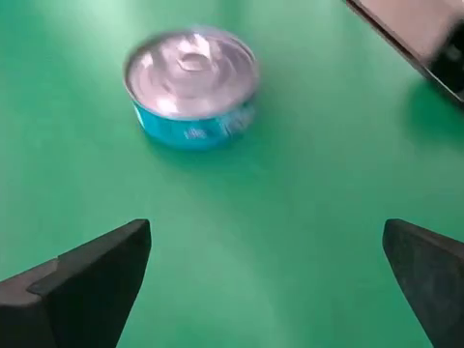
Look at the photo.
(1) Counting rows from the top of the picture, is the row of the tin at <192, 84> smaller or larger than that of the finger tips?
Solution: smaller
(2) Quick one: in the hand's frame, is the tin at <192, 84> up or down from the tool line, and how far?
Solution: up: 43 mm
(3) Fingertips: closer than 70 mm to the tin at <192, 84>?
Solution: no
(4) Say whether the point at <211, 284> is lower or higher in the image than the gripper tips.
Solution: lower
